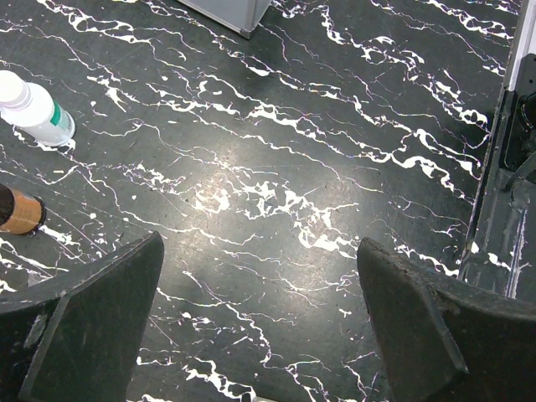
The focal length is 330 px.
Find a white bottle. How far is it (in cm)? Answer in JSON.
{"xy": [28, 108], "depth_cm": 30.5}
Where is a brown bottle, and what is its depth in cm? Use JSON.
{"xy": [23, 213], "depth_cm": 32.0}
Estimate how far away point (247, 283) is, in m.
0.381
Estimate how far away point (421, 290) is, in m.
0.089
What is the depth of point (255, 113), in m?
0.421
